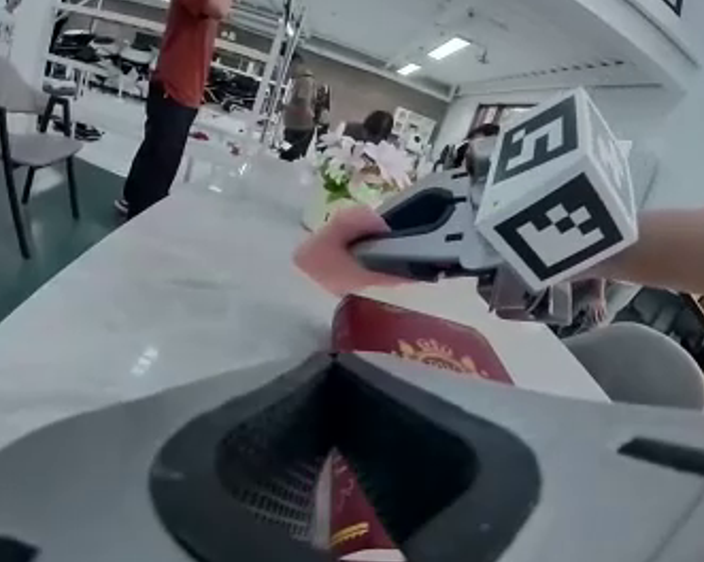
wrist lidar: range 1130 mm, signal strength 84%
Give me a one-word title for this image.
Workspace

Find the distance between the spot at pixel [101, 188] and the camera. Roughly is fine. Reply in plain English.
Close to 1.8 meters.

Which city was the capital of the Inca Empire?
Cusco

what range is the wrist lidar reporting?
1130 mm

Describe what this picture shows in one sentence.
A wrist-style camera view over a pale table with a dark red booklet bearing a gold emblem, a second gripper with a marker cube, flowers, and people in the background.

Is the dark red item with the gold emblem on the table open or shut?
It looks shut, with its cover showing.

